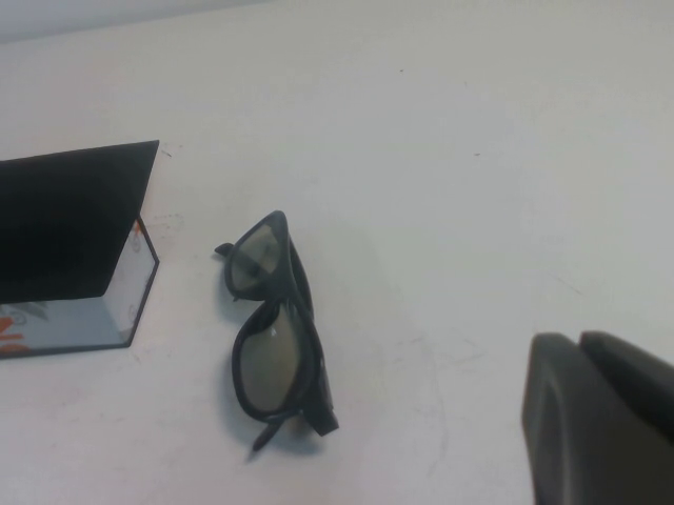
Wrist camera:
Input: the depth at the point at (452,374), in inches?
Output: ~11.8 inches.
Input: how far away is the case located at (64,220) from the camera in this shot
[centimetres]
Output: ~36.3 centimetres.
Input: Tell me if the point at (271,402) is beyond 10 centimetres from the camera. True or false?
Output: True.
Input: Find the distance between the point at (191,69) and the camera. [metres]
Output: ~0.608 metres.
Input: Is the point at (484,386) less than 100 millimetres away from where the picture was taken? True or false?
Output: False.
